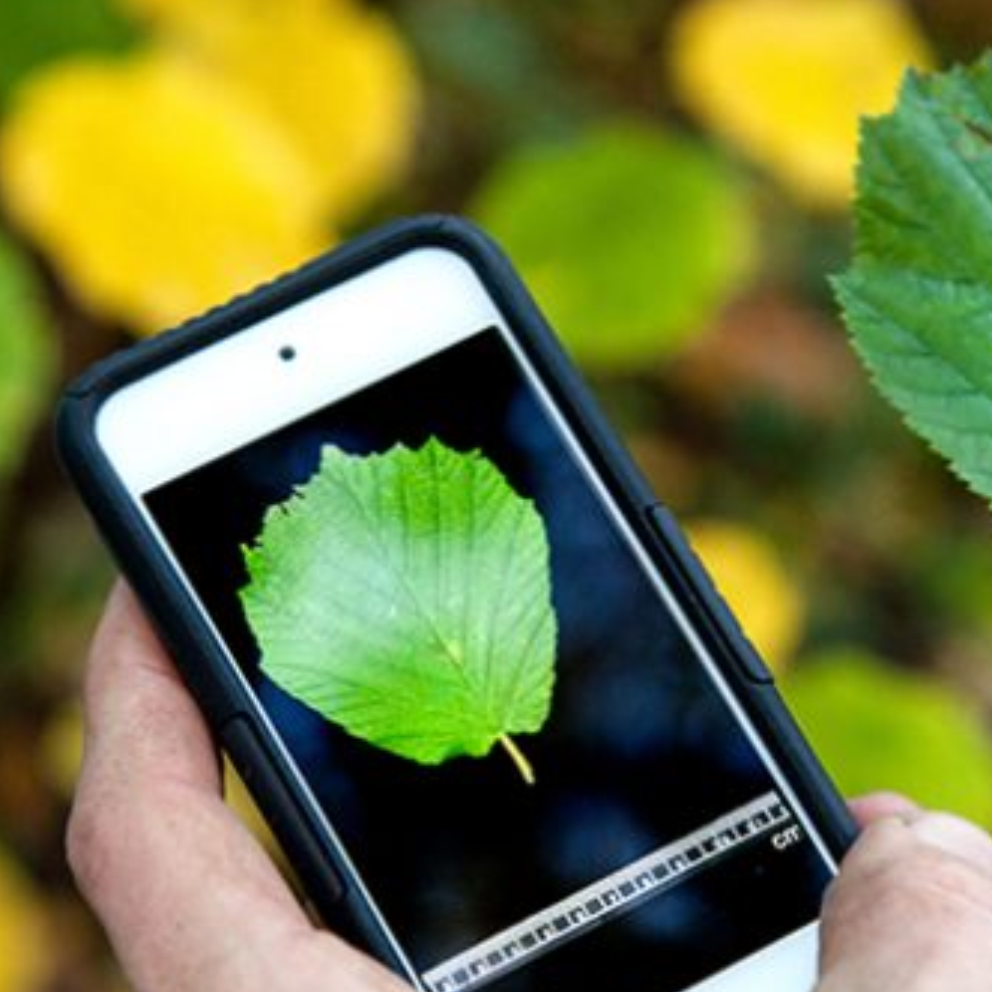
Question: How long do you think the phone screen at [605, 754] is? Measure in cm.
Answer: I make the phone screen at [605, 754] about 8.2 cm.

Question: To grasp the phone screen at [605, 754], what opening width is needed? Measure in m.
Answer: Maybe 0.049 m.

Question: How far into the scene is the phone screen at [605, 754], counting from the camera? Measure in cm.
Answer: That's 37.5 cm.

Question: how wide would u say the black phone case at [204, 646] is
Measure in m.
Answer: My estimate is 0.073 m.

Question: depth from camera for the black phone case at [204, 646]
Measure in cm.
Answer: Its depth is about 36.6 cm.

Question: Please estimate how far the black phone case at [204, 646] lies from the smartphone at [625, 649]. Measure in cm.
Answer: That's roughly 5.1 cm.

